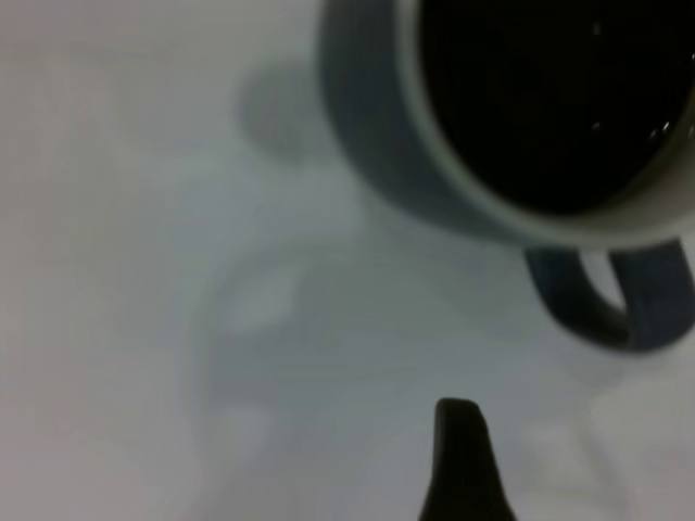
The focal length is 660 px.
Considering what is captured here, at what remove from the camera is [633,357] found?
237 millimetres

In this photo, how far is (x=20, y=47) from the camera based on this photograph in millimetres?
188

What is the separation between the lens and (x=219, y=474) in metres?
0.222

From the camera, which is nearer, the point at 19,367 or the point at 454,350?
the point at 19,367

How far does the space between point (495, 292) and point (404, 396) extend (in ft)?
0.155

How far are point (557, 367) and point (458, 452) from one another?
144mm

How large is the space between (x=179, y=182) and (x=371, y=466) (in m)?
0.116

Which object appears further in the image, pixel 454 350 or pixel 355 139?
pixel 454 350

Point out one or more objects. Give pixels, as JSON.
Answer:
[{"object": "cup", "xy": [380, 130]}]

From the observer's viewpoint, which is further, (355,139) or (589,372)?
(589,372)

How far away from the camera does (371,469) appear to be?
0.230 meters

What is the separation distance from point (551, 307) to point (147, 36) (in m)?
0.156

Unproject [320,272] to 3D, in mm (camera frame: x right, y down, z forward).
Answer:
(-7, 2, 214)

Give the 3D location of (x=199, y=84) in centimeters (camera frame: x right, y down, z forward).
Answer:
(-4.2, -5.4, 19.7)

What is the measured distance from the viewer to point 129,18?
191 mm

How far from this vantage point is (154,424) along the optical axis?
0.707ft

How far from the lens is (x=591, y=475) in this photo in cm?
24.4

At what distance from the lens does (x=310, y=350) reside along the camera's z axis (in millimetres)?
218
